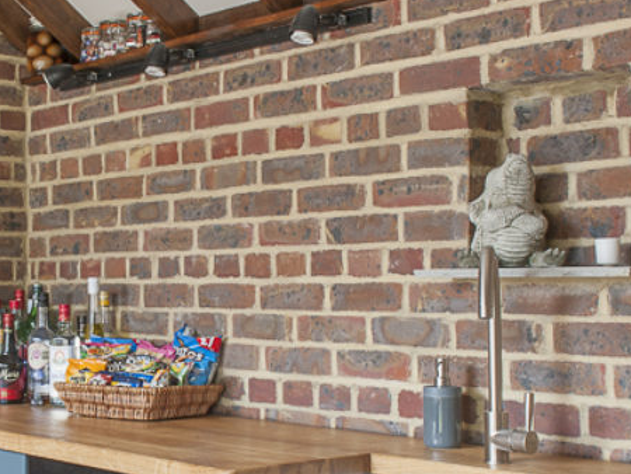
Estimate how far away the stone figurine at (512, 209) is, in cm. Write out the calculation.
Endpoints: (509, 153), (509, 267)
Actual span ≈ 22.6 cm
Span in pixels = 267 - 153 = 114 px
Focal length ≈ 1160 px
Distance = focal length · actual span / span in pixels = 1160 · 22.6 / 114 = 230.0 cm
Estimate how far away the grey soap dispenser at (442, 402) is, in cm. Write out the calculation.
Endpoints: (442, 358), (442, 448)
Actual span ≈ 18.7 cm
Span in pixels = 448 - 358 = 90 px
Distance = focal length · actual span / span in pixels = 1160 · 18.7 / 90 = 241.0 cm
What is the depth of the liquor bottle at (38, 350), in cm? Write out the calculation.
Endpoints: (42, 297), (36, 405)
Actual span ≈ 31.7 cm
Span in pixels = √((42 - 36)² + (405 - 297)²) = 108 px
Distance = focal length · actual span / span in pixels = 1160 · 31.7 / 108 = 340.5 cm
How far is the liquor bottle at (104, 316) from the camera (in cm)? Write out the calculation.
Endpoints: (104, 290), (105, 337)
Actual span ≈ 13.8 cm
Span in pixels = √((105 - 104)² + (337 - 290)²) = 47 px
Distance = focal length · actual span / span in pixels = 1160 · 13.8 / 47 = 340.6 cm
